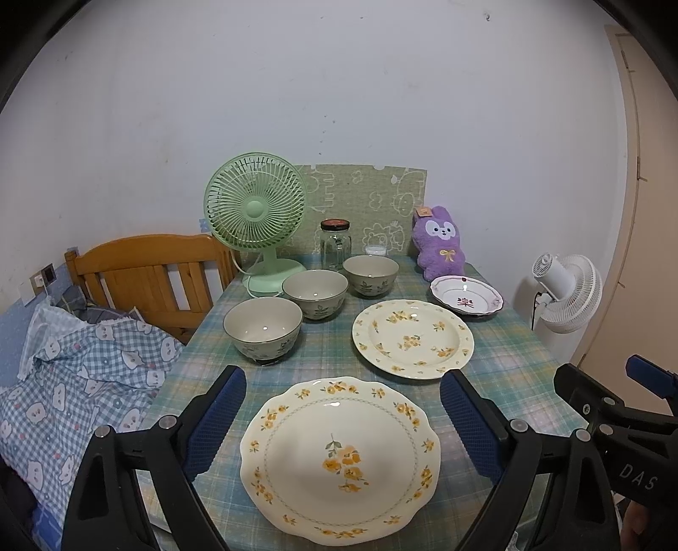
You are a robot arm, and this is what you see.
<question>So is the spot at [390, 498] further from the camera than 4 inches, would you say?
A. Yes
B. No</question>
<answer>A. Yes</answer>
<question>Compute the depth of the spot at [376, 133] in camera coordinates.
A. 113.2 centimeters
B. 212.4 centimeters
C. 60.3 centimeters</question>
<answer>C. 60.3 centimeters</answer>
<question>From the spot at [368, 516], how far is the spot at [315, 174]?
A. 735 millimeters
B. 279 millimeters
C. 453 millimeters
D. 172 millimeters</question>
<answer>A. 735 millimeters</answer>
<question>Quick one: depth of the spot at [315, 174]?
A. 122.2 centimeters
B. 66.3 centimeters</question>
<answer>B. 66.3 centimeters</answer>
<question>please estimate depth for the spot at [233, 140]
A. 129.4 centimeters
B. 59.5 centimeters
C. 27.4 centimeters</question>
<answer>B. 59.5 centimeters</answer>
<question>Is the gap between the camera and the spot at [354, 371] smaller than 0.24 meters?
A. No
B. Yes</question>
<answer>A. No</answer>
